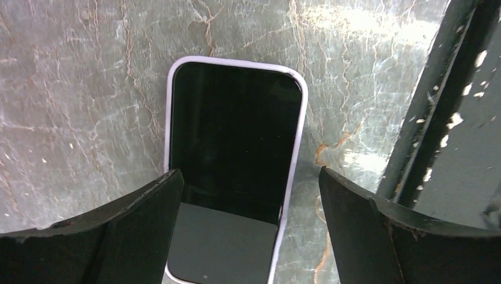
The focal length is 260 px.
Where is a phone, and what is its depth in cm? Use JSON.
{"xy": [237, 100], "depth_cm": 13.8}
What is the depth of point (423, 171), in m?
0.147
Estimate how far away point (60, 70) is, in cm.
15.3
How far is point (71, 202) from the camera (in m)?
0.182
